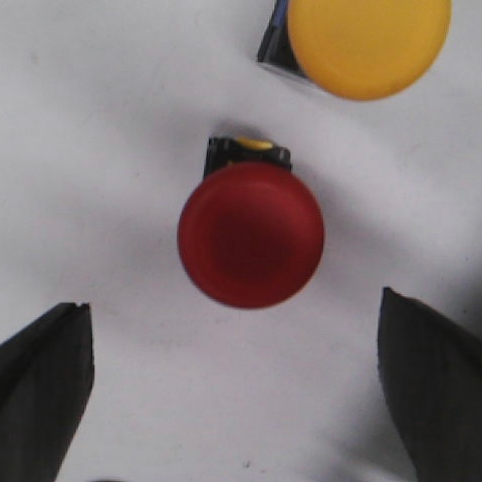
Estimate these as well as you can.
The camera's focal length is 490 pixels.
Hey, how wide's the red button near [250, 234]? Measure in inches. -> 1.5 in
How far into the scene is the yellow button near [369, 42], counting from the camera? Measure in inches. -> 4.6 in
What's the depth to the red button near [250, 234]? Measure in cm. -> 12.8 cm
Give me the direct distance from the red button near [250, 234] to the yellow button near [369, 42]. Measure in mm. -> 55 mm
